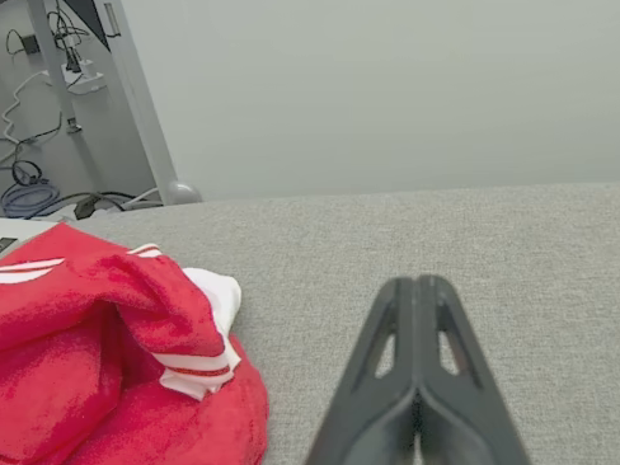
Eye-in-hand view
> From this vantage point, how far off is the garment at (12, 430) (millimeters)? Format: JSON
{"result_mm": 266}
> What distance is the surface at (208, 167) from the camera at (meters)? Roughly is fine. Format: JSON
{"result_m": 0.76}
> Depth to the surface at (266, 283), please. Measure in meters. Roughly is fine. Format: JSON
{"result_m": 0.38}
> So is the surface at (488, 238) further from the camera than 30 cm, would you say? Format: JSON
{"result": true}
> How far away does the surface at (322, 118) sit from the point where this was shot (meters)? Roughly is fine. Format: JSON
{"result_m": 0.69}
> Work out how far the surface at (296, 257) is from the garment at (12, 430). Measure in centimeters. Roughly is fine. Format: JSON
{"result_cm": 19}
